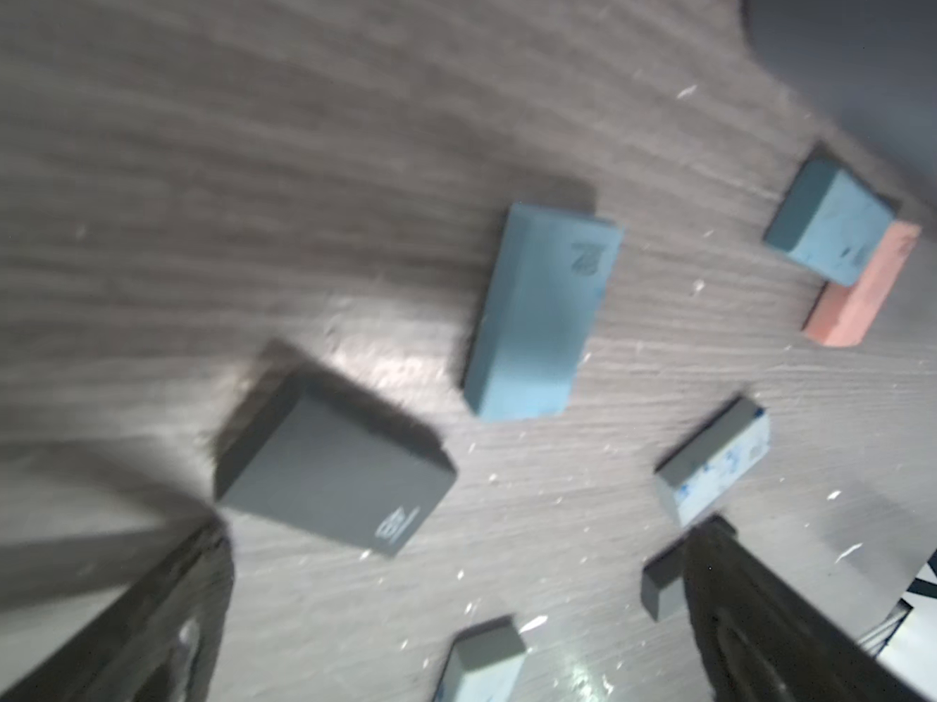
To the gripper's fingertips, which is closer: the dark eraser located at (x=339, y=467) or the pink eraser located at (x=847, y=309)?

dark eraser

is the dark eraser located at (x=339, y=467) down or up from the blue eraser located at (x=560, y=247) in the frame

down

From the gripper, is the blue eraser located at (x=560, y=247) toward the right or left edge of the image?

right

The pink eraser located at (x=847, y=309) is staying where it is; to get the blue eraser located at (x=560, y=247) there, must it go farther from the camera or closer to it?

farther

